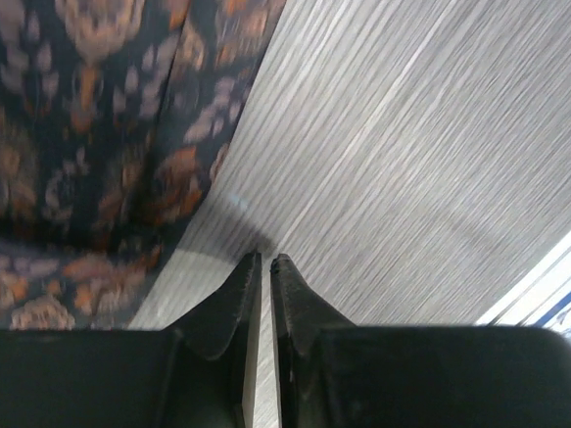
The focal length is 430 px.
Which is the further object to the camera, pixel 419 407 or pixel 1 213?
pixel 1 213

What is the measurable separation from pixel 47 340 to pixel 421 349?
0.096ft

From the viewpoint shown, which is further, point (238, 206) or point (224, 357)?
point (238, 206)

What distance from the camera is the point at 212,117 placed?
10.3 centimetres

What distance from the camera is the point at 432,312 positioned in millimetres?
223

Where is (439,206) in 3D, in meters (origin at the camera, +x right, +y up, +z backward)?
(0.061, 0.003, -0.171)

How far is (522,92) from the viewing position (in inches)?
5.91

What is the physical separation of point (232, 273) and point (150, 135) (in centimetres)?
4.5

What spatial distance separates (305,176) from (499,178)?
9.0 cm

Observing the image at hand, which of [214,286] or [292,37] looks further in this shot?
[214,286]

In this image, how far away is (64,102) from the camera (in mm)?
82

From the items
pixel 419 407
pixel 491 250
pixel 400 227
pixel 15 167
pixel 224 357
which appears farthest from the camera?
pixel 491 250

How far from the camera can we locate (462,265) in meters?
0.21

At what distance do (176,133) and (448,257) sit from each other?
144 millimetres

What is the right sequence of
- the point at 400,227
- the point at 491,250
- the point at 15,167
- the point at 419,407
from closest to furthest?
1. the point at 419,407
2. the point at 15,167
3. the point at 400,227
4. the point at 491,250

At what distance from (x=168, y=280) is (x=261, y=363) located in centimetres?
7.4

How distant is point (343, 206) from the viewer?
151 millimetres

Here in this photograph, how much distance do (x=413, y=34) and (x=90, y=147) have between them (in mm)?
91

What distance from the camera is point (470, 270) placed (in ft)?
0.69

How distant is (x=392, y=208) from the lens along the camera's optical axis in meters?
0.16

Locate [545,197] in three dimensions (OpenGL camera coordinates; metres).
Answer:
(0.118, 0.008, -0.195)

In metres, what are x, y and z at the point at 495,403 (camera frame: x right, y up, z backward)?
(0.015, -0.014, -0.031)

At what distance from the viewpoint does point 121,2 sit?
0.252 ft
